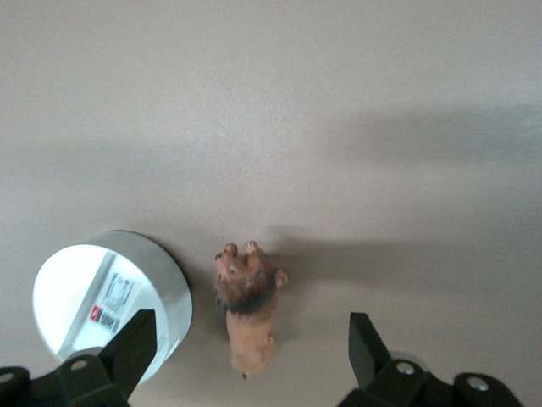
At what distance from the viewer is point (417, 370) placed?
4.03 inches

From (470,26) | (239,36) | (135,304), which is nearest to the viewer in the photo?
(470,26)

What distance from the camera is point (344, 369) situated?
9.85 inches

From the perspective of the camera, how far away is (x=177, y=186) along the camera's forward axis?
0.814 ft

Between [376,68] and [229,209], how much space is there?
0.137 m

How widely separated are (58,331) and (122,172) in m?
0.136

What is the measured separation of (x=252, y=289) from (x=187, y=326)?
0.116 metres

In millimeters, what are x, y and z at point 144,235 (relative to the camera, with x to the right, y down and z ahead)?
(-104, 23, 263)

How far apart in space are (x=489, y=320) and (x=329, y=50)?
20.8 cm

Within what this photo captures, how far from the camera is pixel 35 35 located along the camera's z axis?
0.246 m

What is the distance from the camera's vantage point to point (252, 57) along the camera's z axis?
0.217 metres

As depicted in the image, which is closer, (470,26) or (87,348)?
(470,26)

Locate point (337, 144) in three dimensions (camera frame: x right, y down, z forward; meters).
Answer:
(0.042, -0.041, 0.218)

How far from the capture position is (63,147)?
261 millimetres

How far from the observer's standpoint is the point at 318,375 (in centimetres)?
25.6

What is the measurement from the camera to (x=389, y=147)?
21.1cm

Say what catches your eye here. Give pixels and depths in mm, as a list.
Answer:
- small orange-brown lion statue (247, 309): 180 mm
- white round container (111, 300): 250 mm

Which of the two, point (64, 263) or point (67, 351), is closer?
point (64, 263)
